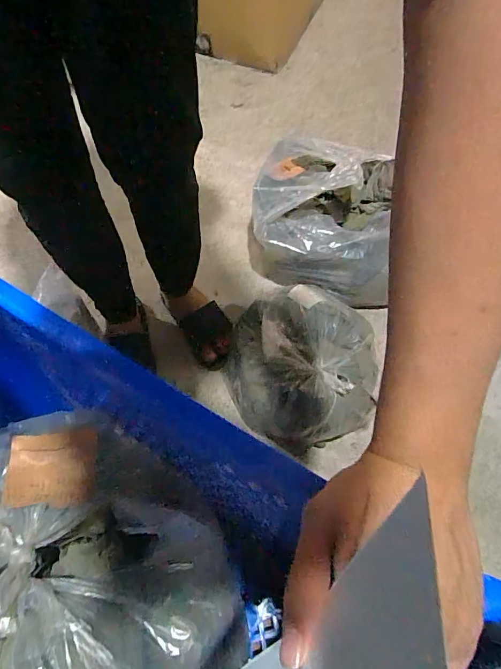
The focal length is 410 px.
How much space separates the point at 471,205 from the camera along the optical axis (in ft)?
0.526

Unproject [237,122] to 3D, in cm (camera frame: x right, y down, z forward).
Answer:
(-4.3, -73.0, 141.5)

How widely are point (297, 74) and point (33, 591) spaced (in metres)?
1.665

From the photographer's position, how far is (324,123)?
1.399m

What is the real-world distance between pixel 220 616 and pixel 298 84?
1600 millimetres

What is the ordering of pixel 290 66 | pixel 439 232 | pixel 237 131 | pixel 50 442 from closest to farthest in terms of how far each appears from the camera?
pixel 439 232 < pixel 50 442 < pixel 237 131 < pixel 290 66

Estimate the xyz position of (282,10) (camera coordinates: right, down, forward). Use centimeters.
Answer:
(11.2, -111.7, 141.9)

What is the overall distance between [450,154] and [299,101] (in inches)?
58.01

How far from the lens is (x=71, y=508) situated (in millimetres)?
425

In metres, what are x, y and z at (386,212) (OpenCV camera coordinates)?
(0.312, -0.279, 0.941)

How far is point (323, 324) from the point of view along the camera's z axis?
0.794 m

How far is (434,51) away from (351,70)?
1.549 meters

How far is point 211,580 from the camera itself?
1.383 ft

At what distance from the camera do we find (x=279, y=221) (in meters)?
0.919

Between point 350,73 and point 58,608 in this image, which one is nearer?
point 58,608

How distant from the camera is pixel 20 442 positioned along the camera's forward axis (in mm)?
422

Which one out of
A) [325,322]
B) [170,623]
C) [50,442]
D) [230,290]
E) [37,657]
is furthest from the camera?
[230,290]

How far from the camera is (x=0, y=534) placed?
0.385 meters

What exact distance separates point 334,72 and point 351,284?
3.125ft

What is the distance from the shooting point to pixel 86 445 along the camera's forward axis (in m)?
0.450

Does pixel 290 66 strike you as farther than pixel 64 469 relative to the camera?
Yes

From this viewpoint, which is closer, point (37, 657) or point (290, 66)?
point (37, 657)

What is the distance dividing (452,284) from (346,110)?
4.796ft
